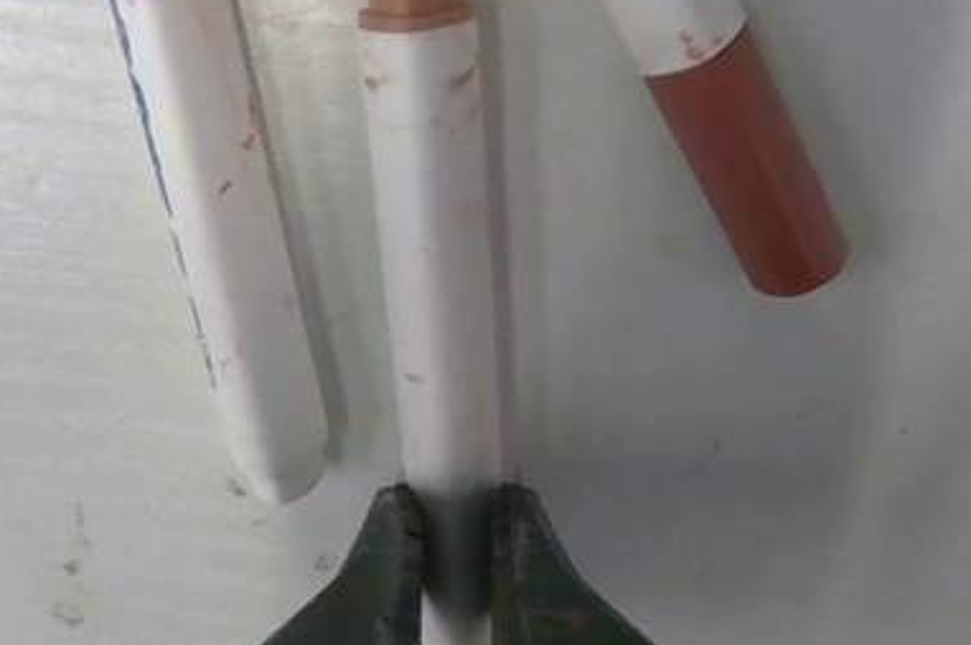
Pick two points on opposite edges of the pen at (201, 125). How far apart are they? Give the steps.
Real span ≈ 1.3 cm
Opposite edges: (148, 139), (261, 110)
Apparent span = √((261 - 148)² + (139 - 110)²) = 117 px
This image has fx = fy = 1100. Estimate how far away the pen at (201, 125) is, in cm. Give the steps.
Depth = focal length · real span / apparent span = 1100 · 1.3 / 117 = 12.2 cm
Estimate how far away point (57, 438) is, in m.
0.149
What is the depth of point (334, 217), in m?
0.135
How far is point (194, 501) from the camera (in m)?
0.153
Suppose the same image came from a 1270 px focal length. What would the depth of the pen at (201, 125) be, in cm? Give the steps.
Depth = focal length · real span / apparent span = 1270 · 1.3 / 117 = 14.1 cm
